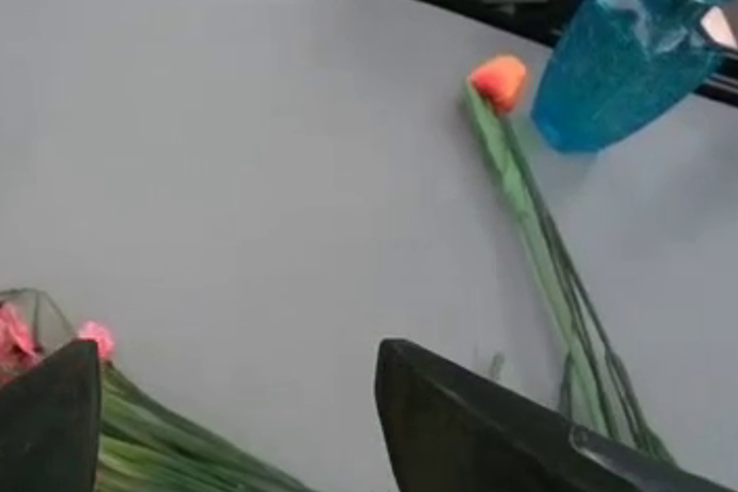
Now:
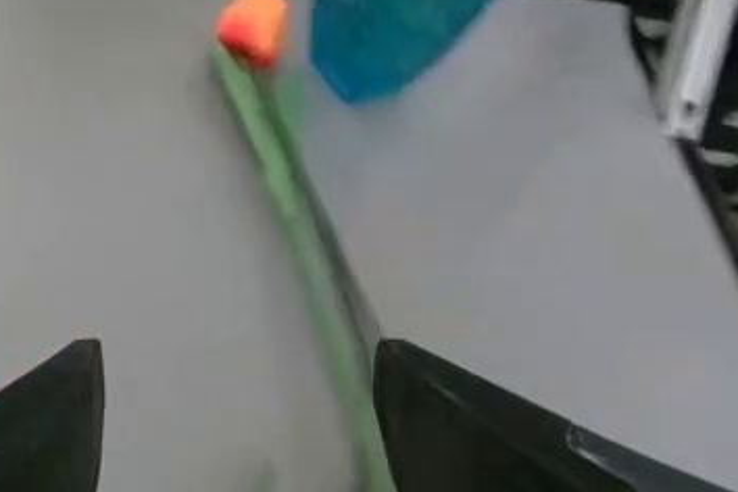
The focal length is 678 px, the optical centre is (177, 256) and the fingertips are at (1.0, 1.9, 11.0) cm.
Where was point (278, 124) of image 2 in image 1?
[514, 147]
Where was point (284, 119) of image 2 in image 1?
[519, 145]
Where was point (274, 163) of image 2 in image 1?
[510, 173]
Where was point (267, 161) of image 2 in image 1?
[505, 171]
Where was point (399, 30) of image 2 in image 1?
[617, 98]
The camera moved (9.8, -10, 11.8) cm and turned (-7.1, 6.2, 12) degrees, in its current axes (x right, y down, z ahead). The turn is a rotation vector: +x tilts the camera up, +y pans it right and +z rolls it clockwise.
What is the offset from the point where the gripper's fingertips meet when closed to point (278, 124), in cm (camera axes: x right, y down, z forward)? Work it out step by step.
Match in image 1: (514, 147)
Lens distortion: small
With the camera's turn undone = (514, 147) rotated by (7.1, -6.2, -12) degrees = (399, 6)
Parallax in x = 399 - 278 = 121 px
Pixels from centre = 399 - 177 = 222 px
Depth = (focal length * move right - pixels from centre * move ahead) / parallax = (678 * 9.8 - 222 * 11.8) / 121 = (6644.4 - 2619.6) / 121 = 4024.8 / 121 = 33.3 cm
Right of the camera = (x - centre x) * depth / focal length = (278 - 177) * 33.3 / 678 = 5.0 cm
Down from the camera = (y - centre y) * depth / focal length = (124 - 256) * 33.3 / 678 = -6.5 cm
From the fingertips = (right, down, depth) - fingertips = (5.0, -6.5, 33.3) - (1.0, 1.9, 11.0) = (4.0, -8.4, 22.3) cm
If I closed now, would that point be between the fingertips? no
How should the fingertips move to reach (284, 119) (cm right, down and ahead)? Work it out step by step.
Match in image 1: (519, 145)
Lens distortion: small
With the camera's turn undone = (519, 145) rotated by (7.1, -6.2, -12) degrees = (403, 3)
Parallax in x = 403 - 284 = 119 px
Pixels from centre = 403 - 177 = 226 px
Depth = (focal length * move right - pixels from centre * move ahead) / parallax = (678 * 9.8 - 226 * 11.8) / 119 = (6644.4 - 2666.8) / 119 = 3977.6 / 119 = 33.4 cm
Right of the camera = (x - centre x) * depth / focal length = (284 - 177) * 33.4 / 678 = 5.3 cm
Down from the camera = (y - centre y) * depth / focal length = (119 - 256) * 33.4 / 678 = -6.7 cm
From the fingertips = (right, down, depth) - fingertips = (5.3, -6.7, 33.4) - (1.0, 1.9, 11.0) = (4.3, -8.6, 22.4) cm
If I closed now, would that point be between the fingertips? no
